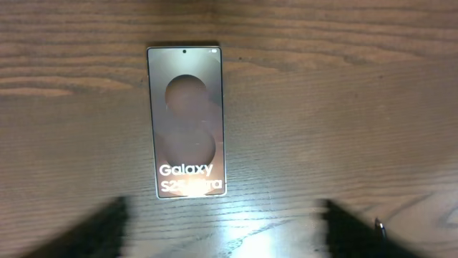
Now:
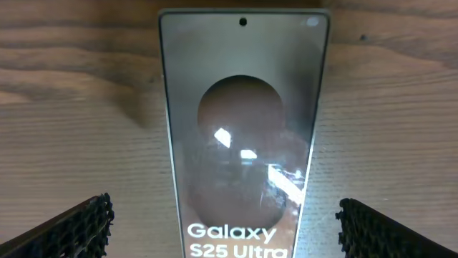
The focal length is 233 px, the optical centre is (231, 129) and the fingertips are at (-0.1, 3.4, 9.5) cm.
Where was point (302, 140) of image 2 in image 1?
[218, 106]
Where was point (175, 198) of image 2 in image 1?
[152, 147]
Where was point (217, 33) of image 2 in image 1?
[173, 56]
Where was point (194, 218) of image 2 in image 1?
[163, 161]
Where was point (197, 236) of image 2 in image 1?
[166, 175]
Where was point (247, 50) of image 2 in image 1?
[187, 63]
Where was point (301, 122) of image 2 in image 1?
[216, 97]
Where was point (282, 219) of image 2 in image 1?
[214, 157]
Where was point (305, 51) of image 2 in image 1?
[212, 63]
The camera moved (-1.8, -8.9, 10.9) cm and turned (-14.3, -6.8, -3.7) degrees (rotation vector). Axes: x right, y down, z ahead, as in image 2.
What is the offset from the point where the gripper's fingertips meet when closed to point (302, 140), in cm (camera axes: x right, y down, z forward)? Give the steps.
Match in image 1: (218, 106)
Lens distortion: small
Without the rotation = (218, 106) rotated by (14.3, 6.8, 3.7) degrees = (249, 44)
Parallax in y = 44 - 140 = -96 px
Pixels from centre = 44 - 129 = -85 px
Depth = (focal length * move down - pixels from centre * move ahead) / parallax = (233 * (-8.9) - (-85) * 10.9) / (-96) = (-2073.7 - (-926.5)) / (-96) = -1147.2 / (-96) = 12.0 cm
Right of the camera = (x - centre x) * depth / focal length = (302 - 231) * 12.0 / 233 = 3.7 cm
Down from the camera = (y - centre y) * depth / focal length = (140 - 129) * 12.0 / 233 = 0.6 cm
From the fingertips = (right, down, depth) - fingertips = (3.7, 0.6, 12.0) - (-0.1, 3.4, 9.5) = (3.8, -2.8, 2.5) cm
Would closing now pinch that exact spot? no
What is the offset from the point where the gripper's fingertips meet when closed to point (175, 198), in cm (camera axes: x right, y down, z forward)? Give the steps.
Match in image 1: (152, 147)
Lens distortion: small
Without the rotation = (152, 147) rotated by (14.3, 6.8, 3.7) degrees = (182, 85)
Parallax in y = 85 - 198 = -113 px
Pixels from centre = 85 - 129 = -44 px
Depth = (focal length * move down - pixels from centre * move ahead) / parallax = (233 * (-8.9) - (-44) * 10.9) / (-113) = (-2073.7 - (-479.6)) / (-113) = -1594.1 / (-113) = 14.1 cm
Right of the camera = (x - centre x) * depth / focal length = (175 - 231) * 14.1 / 233 = -3.4 cm
Down from the camera = (y - centre y) * depth / focal length = (198 - 129) * 14.1 / 233 = 4.2 cm
From the fingertips = (right, down, depth) - fingertips = (-3.4, 4.2, 14.1) - (-0.1, 3.4, 9.5) = (-3.3, 0.8, 4.6) cm
Would closing now pinch that exact spot? no
